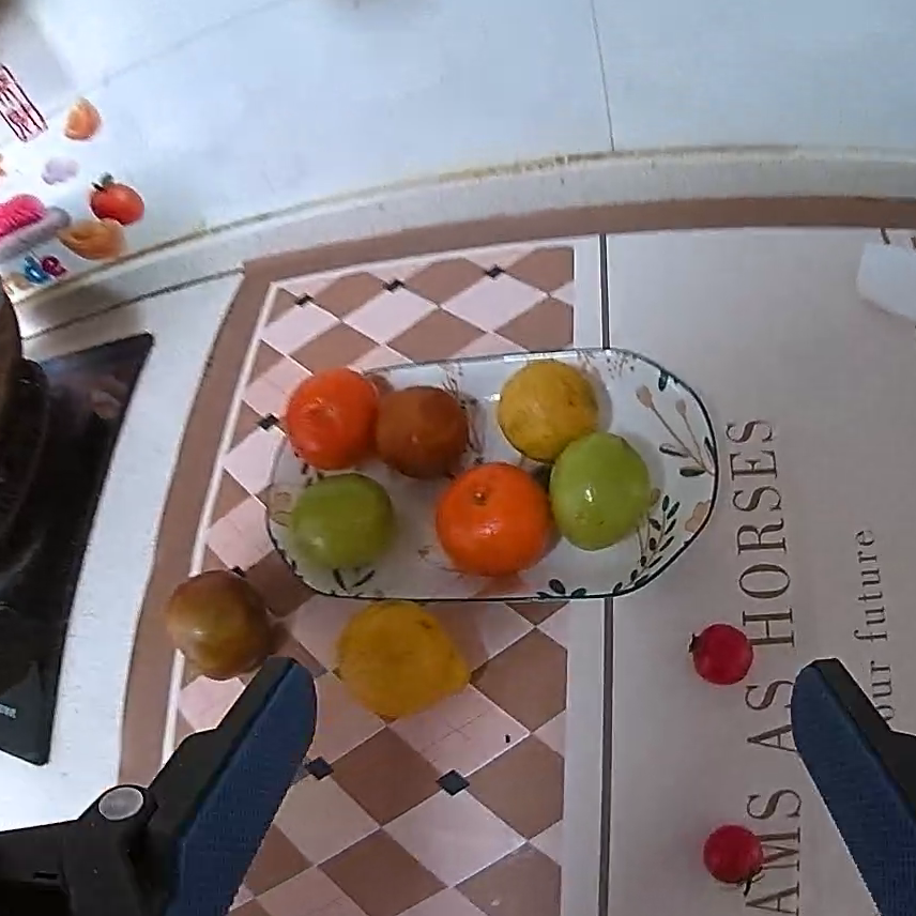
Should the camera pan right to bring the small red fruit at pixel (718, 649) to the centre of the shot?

Yes.

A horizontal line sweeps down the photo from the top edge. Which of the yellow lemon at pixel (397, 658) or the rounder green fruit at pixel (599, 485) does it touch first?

The rounder green fruit.

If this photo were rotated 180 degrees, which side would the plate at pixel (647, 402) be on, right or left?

Left.

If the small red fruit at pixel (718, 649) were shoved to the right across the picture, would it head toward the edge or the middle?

The edge.

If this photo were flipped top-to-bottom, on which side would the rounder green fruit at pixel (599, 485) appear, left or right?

Right.

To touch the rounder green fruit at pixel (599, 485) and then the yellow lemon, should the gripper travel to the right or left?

Left.

